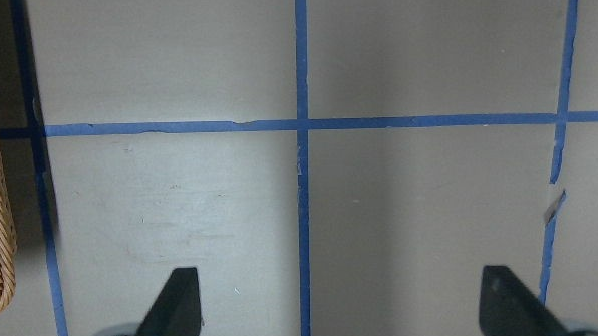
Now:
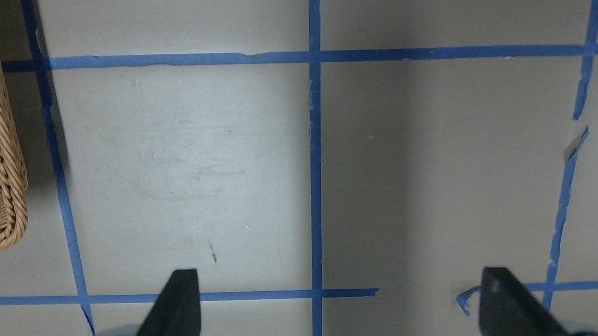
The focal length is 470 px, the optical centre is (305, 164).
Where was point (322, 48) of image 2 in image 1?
[309, 116]
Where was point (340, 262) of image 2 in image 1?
[329, 324]
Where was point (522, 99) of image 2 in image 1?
[501, 164]
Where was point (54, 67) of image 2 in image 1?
[49, 135]
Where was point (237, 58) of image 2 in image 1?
[227, 126]
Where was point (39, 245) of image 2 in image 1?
[25, 310]
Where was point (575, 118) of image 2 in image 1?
[552, 182]
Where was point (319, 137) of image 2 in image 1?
[307, 201]
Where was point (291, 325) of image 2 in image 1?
out of view
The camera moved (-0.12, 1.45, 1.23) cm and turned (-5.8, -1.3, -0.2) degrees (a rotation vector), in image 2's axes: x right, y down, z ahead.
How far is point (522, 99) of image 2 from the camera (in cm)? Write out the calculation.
Match in image 1: (501, 164)
Lens distortion: small
Corrected for the turn = (501, 164) rotated by (5.8, 1.3, 0.2) degrees = (515, 117)
Shift in y = 117 − 99 = 18 px
Pixels from centre = 117 − 164 = -47 px
Depth = (focal length × move down − pixels from centre × move ahead) / shift = (470 × 1.45 − (-47) × 1.23) / 18 = (681.5 − (-57.81)) / 18 = 739.31 / 18 = 41.1 cm
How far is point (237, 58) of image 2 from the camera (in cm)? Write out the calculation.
Match in image 1: (227, 126)
Lens distortion: small
Corrected for the turn = (227, 126) rotated by (5.8, 1.3, 0.2) degrees = (237, 78)
Shift in y = 78 − 58 = 20 px
Pixels from centre = 78 − 164 = -86 px
Depth = (focal length × move down − pixels from centre × move ahead) / shift = (470 × 1.45 − (-86) × 1.23) / 20 = (681.5 − (-105.78)) / 20 = 787.28 / 20 = 39.4 cm
